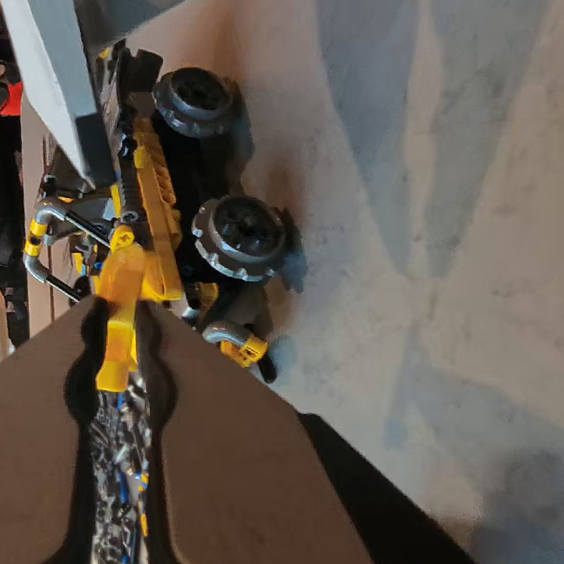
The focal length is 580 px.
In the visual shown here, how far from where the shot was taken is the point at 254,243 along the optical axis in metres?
0.234

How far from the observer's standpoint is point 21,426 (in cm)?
8.2

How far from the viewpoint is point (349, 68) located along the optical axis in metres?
0.223

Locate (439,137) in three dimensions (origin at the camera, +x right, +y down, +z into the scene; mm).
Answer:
(40, -39, 189)

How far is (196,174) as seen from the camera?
27.0 centimetres

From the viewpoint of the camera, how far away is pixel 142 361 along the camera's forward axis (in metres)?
0.121

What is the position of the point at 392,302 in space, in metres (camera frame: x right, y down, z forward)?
(0.031, 0.008, 0.198)

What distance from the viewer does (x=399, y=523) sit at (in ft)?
0.262

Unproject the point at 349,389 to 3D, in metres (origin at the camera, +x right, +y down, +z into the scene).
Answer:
(0.021, 0.039, 0.210)

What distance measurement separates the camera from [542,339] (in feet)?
0.518

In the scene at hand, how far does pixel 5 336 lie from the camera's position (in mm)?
620

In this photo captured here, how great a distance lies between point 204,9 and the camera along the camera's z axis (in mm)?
323

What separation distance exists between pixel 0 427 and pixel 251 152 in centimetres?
20.9
